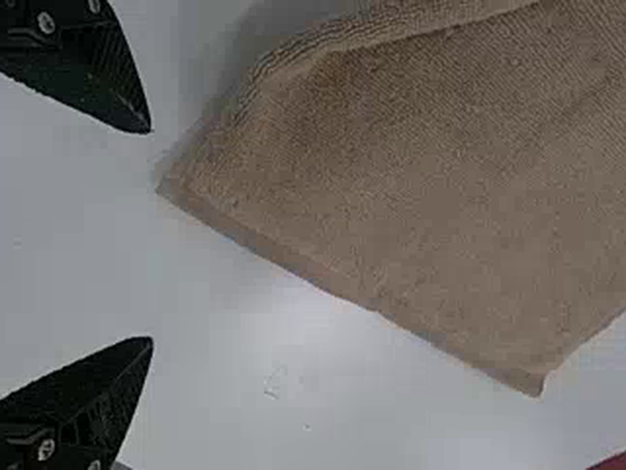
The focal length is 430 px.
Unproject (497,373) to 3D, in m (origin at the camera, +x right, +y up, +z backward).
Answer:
(0.149, -0.111, -0.339)

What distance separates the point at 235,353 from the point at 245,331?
0.020 metres

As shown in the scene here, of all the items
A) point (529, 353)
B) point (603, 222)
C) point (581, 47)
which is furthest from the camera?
point (529, 353)

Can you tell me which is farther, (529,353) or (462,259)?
(529,353)

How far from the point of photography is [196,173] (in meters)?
0.236

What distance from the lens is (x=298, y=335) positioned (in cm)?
29.3

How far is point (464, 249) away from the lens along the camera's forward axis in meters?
0.279

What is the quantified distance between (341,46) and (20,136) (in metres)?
0.166

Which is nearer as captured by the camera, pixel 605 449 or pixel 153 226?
pixel 153 226

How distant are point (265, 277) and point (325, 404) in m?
0.129

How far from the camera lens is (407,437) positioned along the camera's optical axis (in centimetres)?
36.8

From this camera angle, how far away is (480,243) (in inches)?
10.95

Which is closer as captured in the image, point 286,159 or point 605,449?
point 286,159

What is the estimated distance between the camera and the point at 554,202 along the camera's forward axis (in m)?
0.268

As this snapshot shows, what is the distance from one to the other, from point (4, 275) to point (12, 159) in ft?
0.243

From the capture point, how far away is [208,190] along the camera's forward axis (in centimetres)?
24.1

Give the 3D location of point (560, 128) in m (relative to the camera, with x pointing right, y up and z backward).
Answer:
(0.143, 0.062, -0.241)

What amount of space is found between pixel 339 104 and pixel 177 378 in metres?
0.216

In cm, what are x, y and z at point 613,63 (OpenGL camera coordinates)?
(16.2, 9.2, -22.4)

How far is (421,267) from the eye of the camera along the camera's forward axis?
0.281 meters

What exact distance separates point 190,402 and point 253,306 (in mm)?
99

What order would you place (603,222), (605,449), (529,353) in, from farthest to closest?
(605,449) → (529,353) → (603,222)

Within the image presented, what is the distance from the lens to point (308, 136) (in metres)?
0.232
